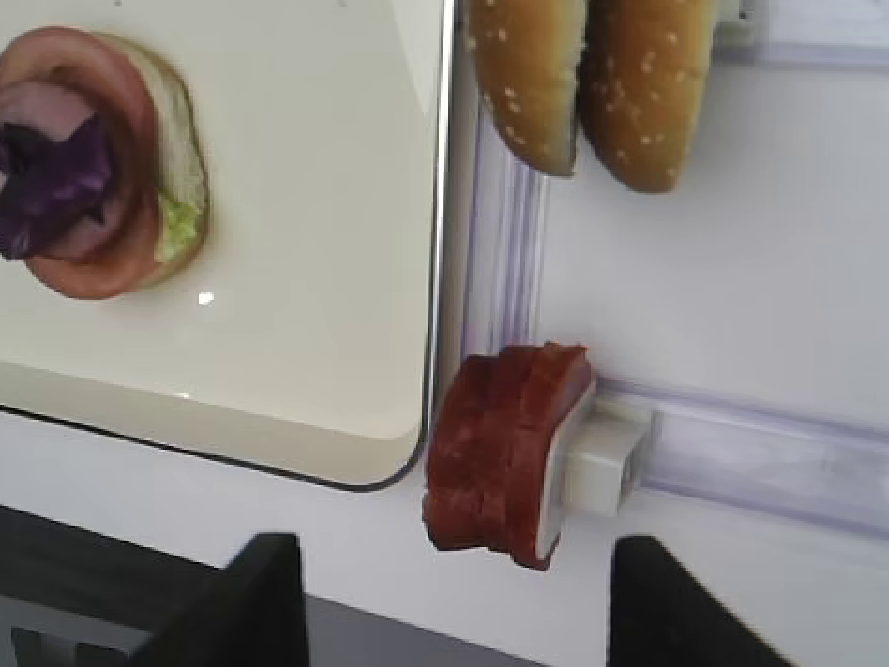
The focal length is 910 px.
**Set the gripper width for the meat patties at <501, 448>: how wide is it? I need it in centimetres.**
3.7 centimetres

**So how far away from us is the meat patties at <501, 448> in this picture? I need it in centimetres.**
24.6 centimetres

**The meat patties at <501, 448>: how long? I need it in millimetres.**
61 millimetres

